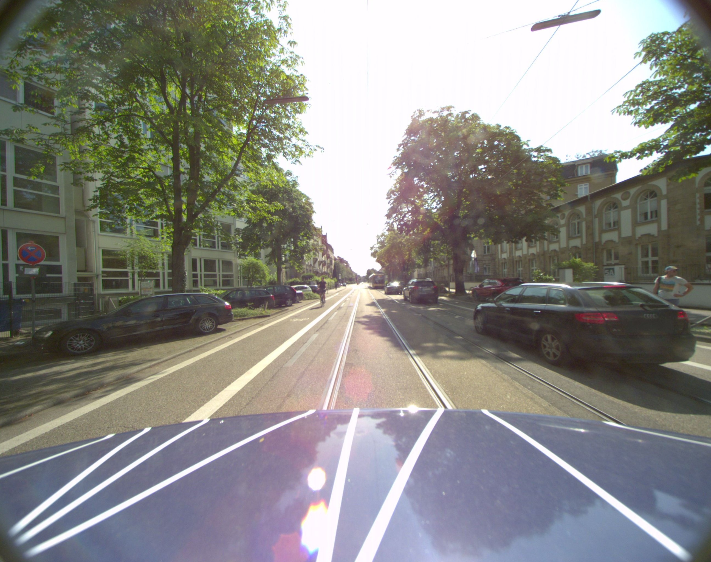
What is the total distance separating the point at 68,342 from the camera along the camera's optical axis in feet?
20.2

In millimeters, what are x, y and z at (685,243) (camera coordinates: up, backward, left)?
(2384, -14689, -19305)

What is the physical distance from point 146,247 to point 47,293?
962 cm

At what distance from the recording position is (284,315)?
13.9 metres

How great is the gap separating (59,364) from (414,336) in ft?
30.3

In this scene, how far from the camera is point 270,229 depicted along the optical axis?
1958 cm

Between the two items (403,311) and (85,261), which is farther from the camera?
(85,261)

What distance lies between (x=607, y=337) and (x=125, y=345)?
10.4 m

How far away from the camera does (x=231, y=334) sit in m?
8.75

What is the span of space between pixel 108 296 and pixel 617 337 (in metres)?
23.0

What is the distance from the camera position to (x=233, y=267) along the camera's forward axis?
1010 inches

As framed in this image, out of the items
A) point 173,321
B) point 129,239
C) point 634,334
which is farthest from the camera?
point 129,239

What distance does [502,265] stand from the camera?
111 ft

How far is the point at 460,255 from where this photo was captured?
22.4 meters

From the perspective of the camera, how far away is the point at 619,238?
18348 millimetres

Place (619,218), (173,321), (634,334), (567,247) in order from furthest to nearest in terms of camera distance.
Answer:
(567,247) > (619,218) > (173,321) > (634,334)

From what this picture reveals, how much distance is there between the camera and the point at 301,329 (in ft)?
30.7

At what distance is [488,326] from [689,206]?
18.9 metres

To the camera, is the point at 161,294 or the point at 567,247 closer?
the point at 161,294

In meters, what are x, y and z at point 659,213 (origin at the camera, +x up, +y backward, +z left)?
(4.46, -15.82, -19.18)

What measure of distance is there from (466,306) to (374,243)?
5604 centimetres

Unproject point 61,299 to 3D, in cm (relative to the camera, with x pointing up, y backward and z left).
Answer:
(-71, -1158, 1368)

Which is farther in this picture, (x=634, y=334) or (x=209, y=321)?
(x=209, y=321)
